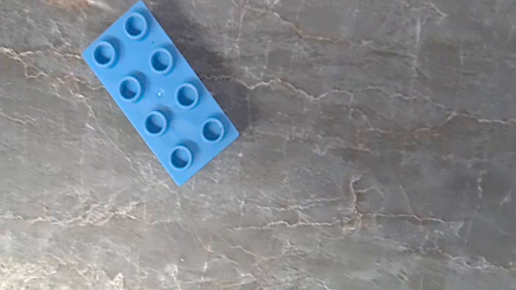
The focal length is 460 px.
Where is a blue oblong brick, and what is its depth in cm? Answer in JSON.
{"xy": [161, 91], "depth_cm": 18.4}
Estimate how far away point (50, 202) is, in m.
0.210
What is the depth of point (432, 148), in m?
0.197
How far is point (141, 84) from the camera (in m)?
0.182
